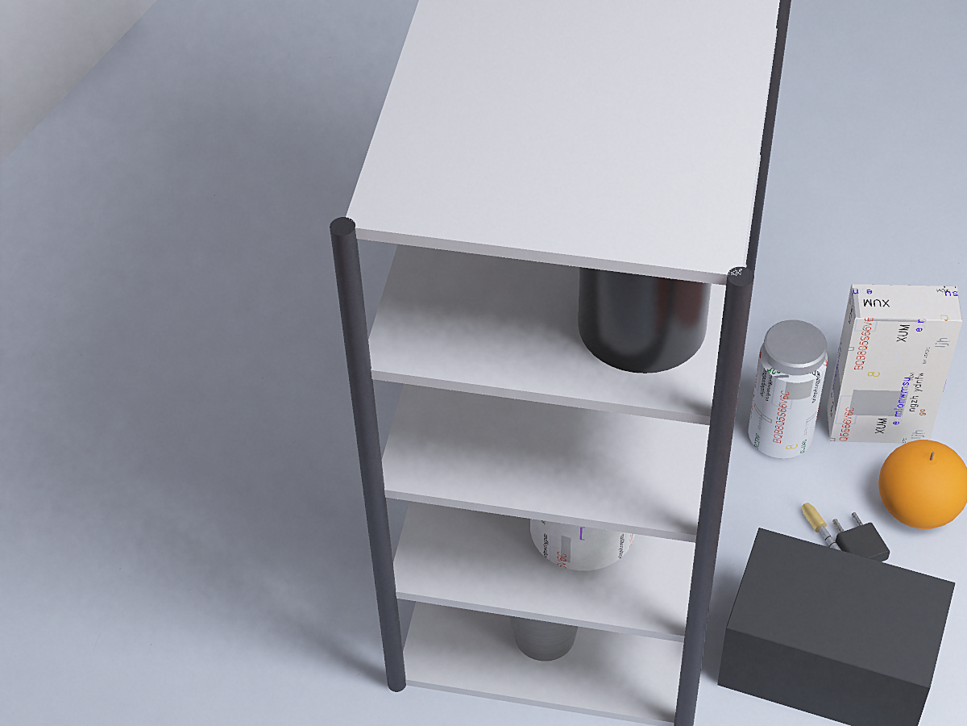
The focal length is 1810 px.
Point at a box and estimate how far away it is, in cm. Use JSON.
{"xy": [893, 362], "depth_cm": 160.8}
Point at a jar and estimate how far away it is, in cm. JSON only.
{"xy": [788, 389], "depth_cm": 160.5}
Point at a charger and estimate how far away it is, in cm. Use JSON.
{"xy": [861, 540], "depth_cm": 161.0}
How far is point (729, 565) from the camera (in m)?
1.616
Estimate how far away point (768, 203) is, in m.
1.902
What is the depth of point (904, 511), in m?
1.597
